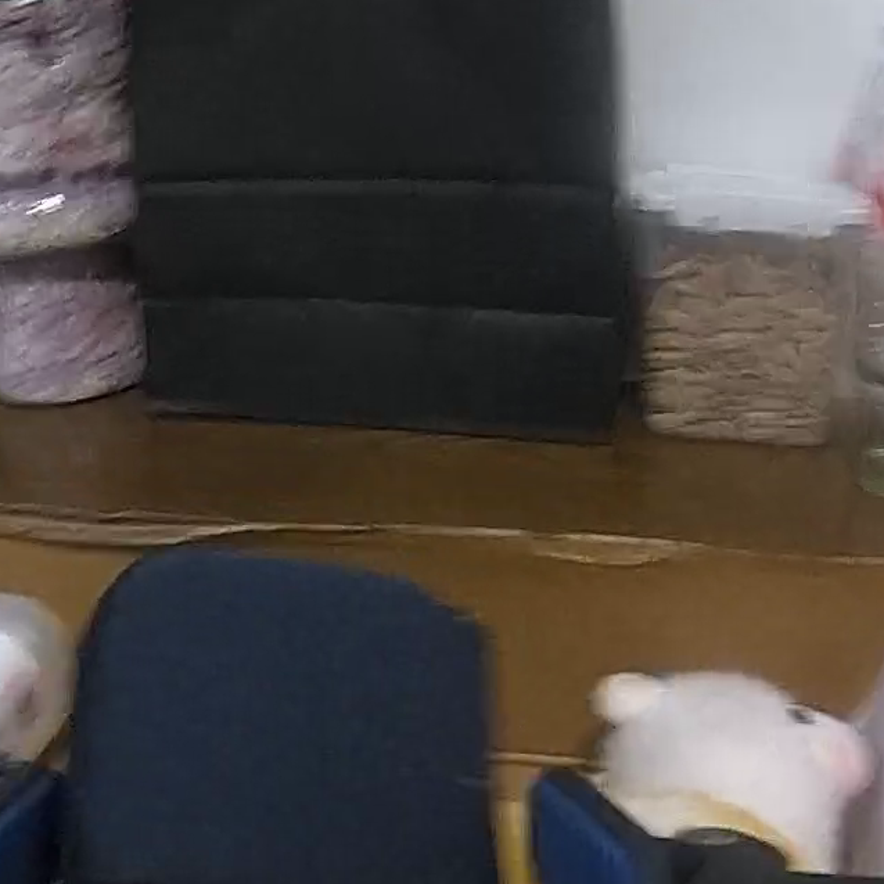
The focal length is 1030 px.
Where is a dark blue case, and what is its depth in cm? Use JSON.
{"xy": [277, 787], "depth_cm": 12.7}
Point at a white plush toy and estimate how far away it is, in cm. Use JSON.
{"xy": [726, 746], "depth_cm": 20.1}
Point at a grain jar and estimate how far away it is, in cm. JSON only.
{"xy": [740, 316], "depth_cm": 44.7}
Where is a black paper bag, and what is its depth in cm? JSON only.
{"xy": [380, 94], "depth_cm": 45.9}
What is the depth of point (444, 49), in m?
0.438
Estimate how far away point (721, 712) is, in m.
0.212
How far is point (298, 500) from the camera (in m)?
0.457
